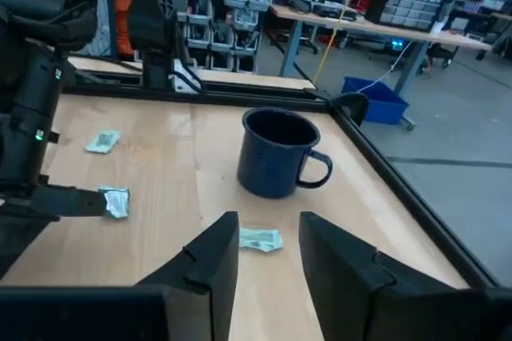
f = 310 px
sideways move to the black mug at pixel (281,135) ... Right: 5.2 cm
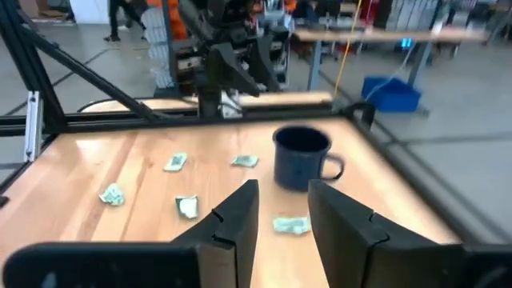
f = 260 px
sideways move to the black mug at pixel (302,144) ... Right: 7.6 cm
